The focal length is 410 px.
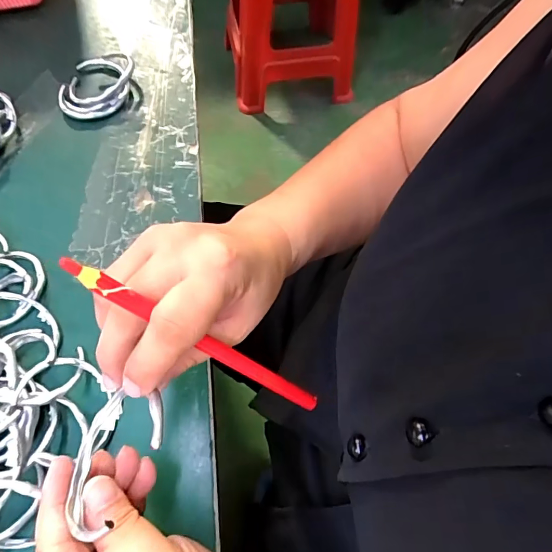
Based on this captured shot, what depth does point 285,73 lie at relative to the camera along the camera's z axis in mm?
1260

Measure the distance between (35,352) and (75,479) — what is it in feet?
0.411

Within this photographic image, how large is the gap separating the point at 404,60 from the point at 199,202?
1.399 meters

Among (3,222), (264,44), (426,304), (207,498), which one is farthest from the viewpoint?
(264,44)

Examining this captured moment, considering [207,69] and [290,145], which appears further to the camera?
[207,69]

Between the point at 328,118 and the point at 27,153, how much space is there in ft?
3.562

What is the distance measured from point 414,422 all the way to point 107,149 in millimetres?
338

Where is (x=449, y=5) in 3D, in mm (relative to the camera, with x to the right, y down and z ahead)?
(678, -1053, 1597)

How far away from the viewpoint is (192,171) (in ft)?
1.181

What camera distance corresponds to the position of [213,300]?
17.9cm

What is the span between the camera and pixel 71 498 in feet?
0.628

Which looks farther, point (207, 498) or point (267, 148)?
point (267, 148)

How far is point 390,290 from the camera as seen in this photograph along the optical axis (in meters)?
0.210

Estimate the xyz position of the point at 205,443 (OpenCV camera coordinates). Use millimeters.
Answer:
(-47, 111, 271)

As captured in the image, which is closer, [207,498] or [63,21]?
[207,498]

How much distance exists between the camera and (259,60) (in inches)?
48.09

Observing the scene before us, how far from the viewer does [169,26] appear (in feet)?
1.407

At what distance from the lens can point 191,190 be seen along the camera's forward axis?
1.156 ft

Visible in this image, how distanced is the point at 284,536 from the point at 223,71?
62.15 inches

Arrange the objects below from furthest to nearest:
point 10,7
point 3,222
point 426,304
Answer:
point 10,7
point 3,222
point 426,304

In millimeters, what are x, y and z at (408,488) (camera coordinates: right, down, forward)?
(54, 86, 167)

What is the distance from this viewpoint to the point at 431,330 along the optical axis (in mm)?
182

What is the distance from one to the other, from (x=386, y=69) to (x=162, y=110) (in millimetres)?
1289
